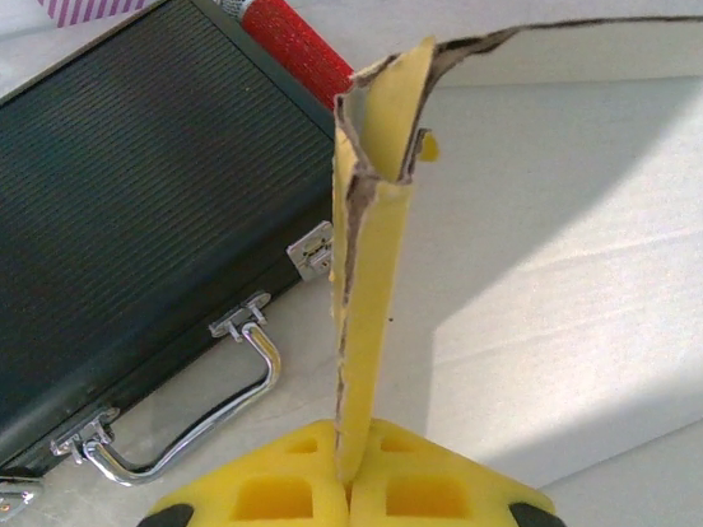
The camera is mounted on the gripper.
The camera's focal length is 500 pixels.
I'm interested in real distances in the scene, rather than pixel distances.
- dist the spot at (x=299, y=299) to the spot at (x=124, y=63): 18 cm
- the metal handle at pixel (x=192, y=430) distance to camera: 26 cm
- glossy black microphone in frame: no
- front-most of the spot at (x=161, y=154), the red microphone at pixel (x=297, y=45): the spot at (x=161, y=154)
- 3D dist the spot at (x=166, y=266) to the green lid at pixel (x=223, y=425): not in the image
